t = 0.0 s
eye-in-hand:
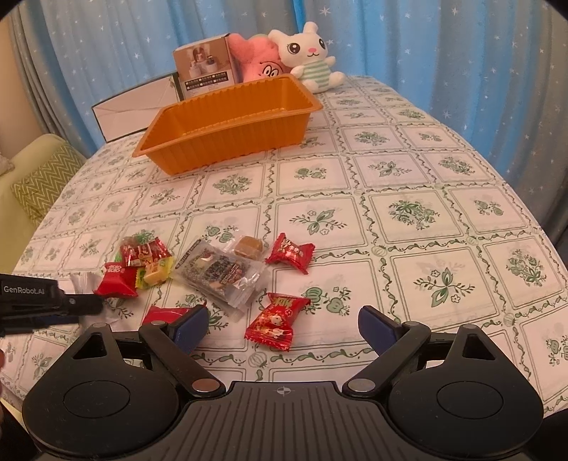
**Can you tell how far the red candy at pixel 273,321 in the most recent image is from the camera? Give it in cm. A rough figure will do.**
I'd say 18 centimeters.

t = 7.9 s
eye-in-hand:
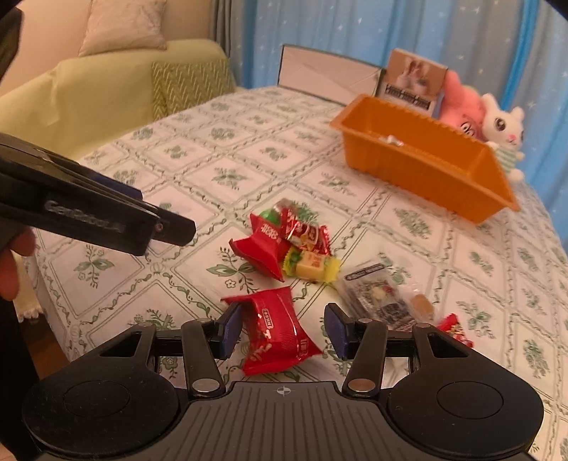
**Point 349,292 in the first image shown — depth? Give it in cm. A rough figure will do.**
20 centimeters or so.

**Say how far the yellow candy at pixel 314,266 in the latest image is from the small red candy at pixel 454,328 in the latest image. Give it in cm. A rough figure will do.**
Around 13 centimeters, point to point.

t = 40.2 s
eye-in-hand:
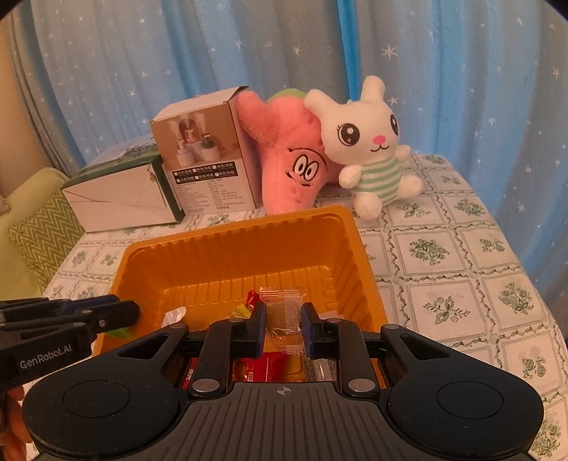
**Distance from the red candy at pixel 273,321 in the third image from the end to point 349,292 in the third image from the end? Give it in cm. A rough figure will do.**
Just about 7 centimeters.

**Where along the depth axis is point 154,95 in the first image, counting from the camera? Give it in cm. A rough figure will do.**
It's 53 centimeters away.

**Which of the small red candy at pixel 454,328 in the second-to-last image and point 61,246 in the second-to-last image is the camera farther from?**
Point 61,246 in the second-to-last image is more distant.

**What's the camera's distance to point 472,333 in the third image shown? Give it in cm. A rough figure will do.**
It's 21 centimeters away.

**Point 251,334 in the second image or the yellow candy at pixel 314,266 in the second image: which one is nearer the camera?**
Should be point 251,334 in the second image.

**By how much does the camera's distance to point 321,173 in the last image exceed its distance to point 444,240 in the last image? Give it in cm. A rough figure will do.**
7 centimeters behind.

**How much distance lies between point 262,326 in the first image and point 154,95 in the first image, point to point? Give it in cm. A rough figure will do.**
Just about 64 centimeters.

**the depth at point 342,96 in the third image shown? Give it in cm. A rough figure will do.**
It's about 46 centimeters away.

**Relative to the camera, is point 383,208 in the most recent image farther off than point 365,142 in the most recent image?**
yes

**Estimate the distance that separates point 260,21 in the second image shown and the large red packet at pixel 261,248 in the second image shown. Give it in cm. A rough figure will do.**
Estimated: 140 centimeters.

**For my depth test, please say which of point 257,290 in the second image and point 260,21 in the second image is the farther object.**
Looks like point 260,21 in the second image.

